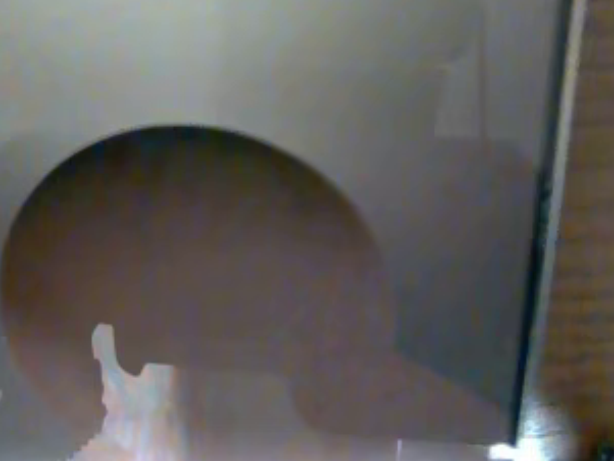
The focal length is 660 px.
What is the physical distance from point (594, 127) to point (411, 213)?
0.082ft

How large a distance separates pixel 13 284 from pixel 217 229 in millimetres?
25

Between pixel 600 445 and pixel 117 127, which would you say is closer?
pixel 117 127

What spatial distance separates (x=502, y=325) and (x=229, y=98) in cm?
4.0

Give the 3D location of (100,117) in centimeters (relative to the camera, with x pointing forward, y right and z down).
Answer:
(6.7, -2.1, -1.2)

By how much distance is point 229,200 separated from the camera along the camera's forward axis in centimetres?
7.1

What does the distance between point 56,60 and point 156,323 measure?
0.103 ft

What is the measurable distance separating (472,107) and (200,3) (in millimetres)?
29

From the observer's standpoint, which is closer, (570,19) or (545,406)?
(570,19)

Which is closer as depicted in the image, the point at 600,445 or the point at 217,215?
the point at 217,215

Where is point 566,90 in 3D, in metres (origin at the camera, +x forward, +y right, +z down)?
(0.067, 0.026, -0.014)

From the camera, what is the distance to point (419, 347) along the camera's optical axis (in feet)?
0.256

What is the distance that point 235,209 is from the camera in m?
0.071

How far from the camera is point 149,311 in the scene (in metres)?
0.077

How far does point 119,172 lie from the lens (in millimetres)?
70

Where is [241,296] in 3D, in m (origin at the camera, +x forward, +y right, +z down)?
(0.076, -0.008, 0.008)

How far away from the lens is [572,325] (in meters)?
0.087

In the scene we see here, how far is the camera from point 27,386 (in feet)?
0.264

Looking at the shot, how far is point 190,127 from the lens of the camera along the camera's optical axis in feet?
0.221

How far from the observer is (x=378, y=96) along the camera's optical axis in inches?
2.64

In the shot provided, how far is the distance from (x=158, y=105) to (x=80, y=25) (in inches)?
0.41
